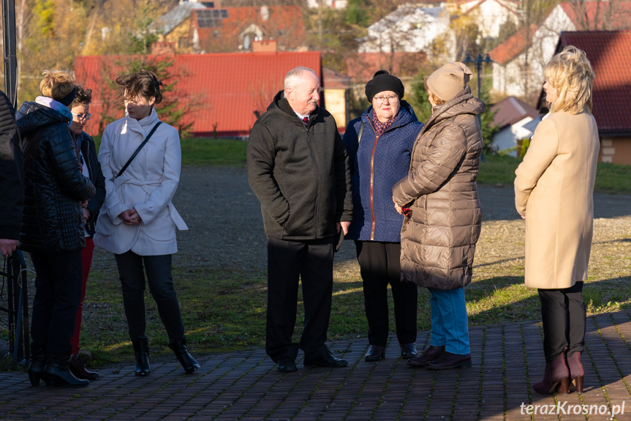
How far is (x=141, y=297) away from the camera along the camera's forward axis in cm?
526

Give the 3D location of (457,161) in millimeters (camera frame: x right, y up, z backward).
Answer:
(855, 295, -4789)

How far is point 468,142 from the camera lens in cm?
482

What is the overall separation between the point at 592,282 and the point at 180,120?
26.6 m

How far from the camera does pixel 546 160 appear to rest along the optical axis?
167 inches

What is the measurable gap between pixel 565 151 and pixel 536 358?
158 centimetres

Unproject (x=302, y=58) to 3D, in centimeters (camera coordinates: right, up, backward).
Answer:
(-73, 835, -4381)

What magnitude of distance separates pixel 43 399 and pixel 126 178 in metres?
1.48

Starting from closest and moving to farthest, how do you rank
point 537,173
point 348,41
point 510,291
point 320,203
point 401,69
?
1. point 537,173
2. point 320,203
3. point 510,291
4. point 401,69
5. point 348,41

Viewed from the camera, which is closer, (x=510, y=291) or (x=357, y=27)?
(x=510, y=291)

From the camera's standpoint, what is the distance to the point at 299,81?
16.8 ft

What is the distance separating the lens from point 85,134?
517 cm

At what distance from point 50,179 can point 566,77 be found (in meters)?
2.98

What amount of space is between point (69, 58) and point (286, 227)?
163 ft

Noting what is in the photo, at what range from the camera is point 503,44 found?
78375 mm

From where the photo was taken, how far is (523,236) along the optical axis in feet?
42.5

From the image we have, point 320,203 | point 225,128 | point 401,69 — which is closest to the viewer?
point 320,203

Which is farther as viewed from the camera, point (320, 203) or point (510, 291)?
point (510, 291)

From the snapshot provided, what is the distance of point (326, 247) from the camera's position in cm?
531

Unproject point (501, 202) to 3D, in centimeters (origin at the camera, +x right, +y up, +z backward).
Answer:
(417, 18, -1777)

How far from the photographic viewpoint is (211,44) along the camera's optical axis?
70875 millimetres

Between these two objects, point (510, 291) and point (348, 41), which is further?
point (348, 41)

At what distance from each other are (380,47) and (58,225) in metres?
65.2
